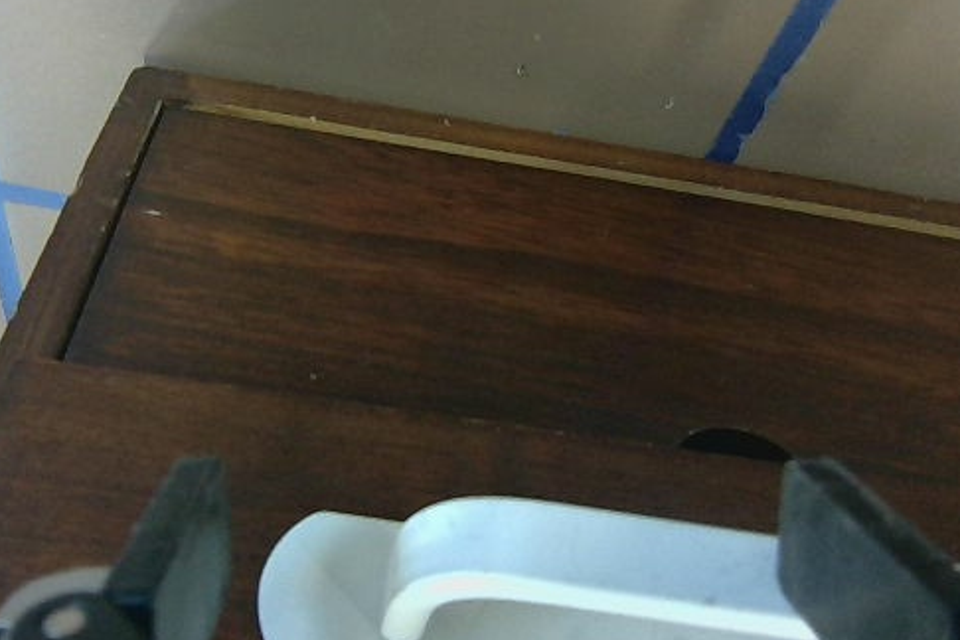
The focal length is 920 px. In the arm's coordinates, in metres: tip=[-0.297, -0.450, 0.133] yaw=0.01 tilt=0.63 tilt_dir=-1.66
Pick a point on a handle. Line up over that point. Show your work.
Handle: pixel (510, 556)
Spot straight below the gripper: (502, 458)
Error right in the image ≈ 0.002 m
Error up in the image ≈ 0.003 m
Image right, in the arm's axes = (cos(yaw), sin(yaw)) = (cos(0.01), sin(0.01)) = (1.000, 0.010)
Image up, in the arm's axes = (-sin(yaw), cos(yaw)) = (-0.010, 1.000)
Move = error right × image right + error up × image up = 0.002 × (1.000, 0.010) + 0.003 × (-0.010, 1.000) = (0.002, 0.003) m
Goal = tip + move = (-0.297, -0.450) + (0.002, 0.003) = (-0.295, -0.447) m
Distance to move = √(0.002² + 0.003²) = 0.004 m
Lined up before moving (within 0.02 m)? 0.004 < 0.02, so yes
